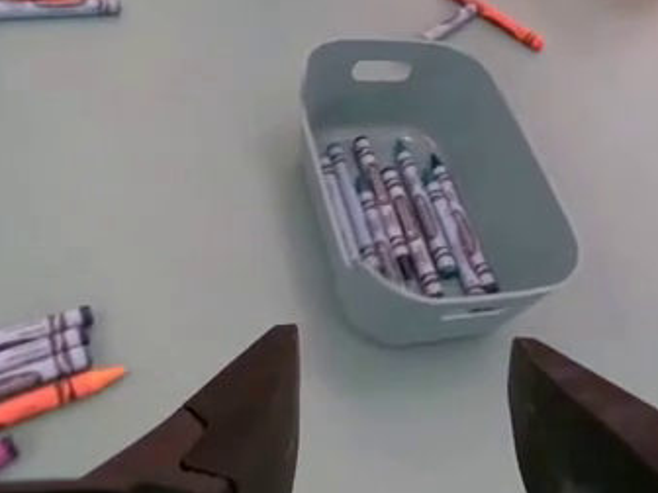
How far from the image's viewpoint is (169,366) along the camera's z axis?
26.2cm

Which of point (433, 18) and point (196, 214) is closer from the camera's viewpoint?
point (196, 214)

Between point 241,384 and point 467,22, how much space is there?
0.43 meters

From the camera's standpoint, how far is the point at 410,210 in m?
0.33

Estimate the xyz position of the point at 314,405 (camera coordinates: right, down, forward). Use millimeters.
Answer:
(-6, 67, 266)

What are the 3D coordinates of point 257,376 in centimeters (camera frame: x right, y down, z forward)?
(-1.0, 1.8, 8.6)

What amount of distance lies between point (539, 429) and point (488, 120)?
263mm

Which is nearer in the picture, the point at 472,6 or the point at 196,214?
the point at 196,214

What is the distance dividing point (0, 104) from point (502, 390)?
28.1cm

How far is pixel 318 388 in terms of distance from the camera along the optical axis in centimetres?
27.1

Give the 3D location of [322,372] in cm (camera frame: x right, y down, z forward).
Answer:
(-0.3, 5.5, 27.6)

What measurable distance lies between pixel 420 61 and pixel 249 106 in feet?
0.32

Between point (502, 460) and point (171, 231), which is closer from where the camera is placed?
point (502, 460)

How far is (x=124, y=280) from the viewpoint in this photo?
281 millimetres

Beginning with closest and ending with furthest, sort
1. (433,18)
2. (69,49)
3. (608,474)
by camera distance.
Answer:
(608,474), (69,49), (433,18)

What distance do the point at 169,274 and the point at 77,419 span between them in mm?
73

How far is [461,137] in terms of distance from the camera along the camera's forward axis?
35.2 cm

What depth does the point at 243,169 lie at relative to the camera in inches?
13.12

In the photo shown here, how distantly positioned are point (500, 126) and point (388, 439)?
16.5 centimetres

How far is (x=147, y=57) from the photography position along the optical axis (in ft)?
1.20

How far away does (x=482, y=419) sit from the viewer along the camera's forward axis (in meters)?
0.28

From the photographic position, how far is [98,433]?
241 mm

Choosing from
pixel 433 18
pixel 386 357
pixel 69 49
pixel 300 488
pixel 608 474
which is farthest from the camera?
pixel 433 18
